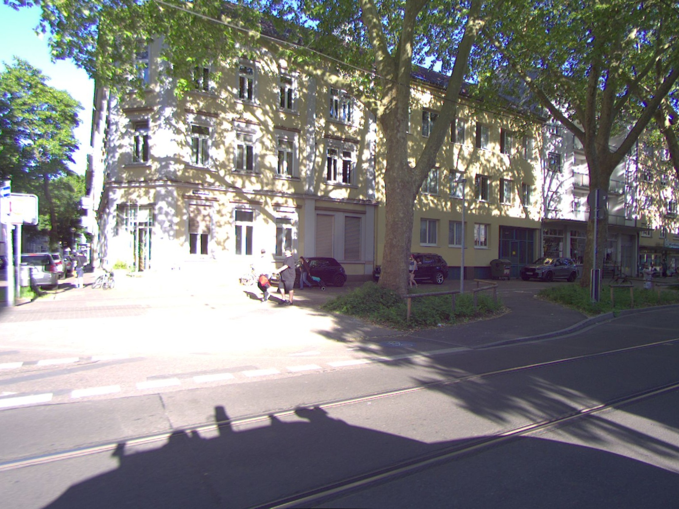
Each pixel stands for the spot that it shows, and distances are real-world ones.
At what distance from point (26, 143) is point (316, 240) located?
71.3 feet

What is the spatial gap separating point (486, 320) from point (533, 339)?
7.46 feet

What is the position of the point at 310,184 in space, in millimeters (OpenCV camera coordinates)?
(-1647, -3735, 23320)

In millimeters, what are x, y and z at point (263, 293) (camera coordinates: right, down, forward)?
(-2615, 1279, 14276)

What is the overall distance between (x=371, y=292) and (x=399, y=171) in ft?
12.0

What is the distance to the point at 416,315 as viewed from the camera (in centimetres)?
1029

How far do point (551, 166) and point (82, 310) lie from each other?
36.7 m

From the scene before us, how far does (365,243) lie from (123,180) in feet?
44.2

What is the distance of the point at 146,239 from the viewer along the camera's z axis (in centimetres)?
1984

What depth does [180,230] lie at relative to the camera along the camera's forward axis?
64.7 feet

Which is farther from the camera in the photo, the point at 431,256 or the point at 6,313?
the point at 431,256

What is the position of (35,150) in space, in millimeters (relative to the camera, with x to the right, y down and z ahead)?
(-22678, -7459, 30575)

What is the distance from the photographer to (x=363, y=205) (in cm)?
2531

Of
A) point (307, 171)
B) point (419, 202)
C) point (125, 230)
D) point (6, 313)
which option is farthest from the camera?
point (419, 202)

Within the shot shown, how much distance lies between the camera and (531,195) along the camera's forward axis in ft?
113

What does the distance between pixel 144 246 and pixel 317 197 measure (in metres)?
9.47

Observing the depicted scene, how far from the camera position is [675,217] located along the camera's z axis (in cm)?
4921

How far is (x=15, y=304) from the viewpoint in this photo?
37.5 feet

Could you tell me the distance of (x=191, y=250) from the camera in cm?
2025

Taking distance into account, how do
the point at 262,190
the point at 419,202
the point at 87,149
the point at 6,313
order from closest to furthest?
the point at 6,313 < the point at 262,190 < the point at 419,202 < the point at 87,149

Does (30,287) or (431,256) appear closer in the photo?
(30,287)

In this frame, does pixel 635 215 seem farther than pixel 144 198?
Yes

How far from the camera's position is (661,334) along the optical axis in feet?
28.8
